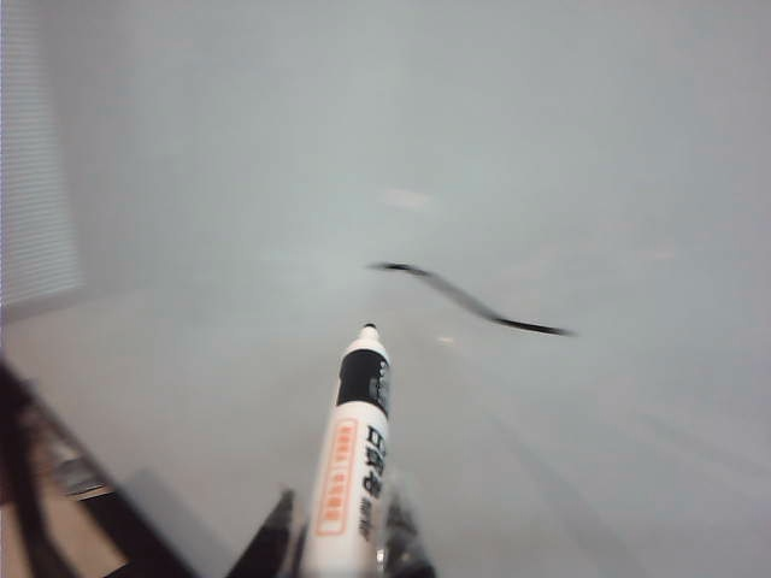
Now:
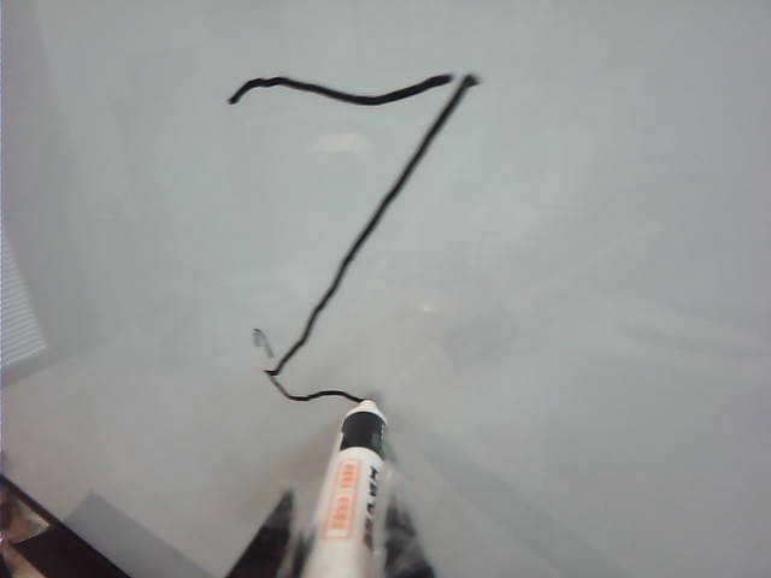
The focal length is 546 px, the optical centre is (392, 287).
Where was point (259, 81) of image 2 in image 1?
[406, 267]
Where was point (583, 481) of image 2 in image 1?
out of view
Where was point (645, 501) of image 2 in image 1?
out of view
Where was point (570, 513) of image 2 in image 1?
out of view
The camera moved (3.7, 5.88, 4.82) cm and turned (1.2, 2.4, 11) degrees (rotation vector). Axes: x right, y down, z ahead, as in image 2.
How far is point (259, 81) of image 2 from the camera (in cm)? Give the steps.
Same point in image 1: (406, 267)
Lens distortion: small
Corrected for the turn = (406, 267) rotated by (-1.2, -2.4, -11) degrees = (380, 278)
Parallax in y = 278 - 81 = 197 px
Pixels from centre = 278 - 287 = -9 px
Depth = (focal length · move down - pixels from centre · move ahead) / parallax = (546 · 5.88 - (-9) · 4.82) / 197 = (3210.48 - (-43.38)) / 197 = 3253.86 / 197 = 16.5 cm
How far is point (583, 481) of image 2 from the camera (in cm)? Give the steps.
Same point in image 1: out of view, so can't triangulate
Estimated depth ≈ 16.0 cm
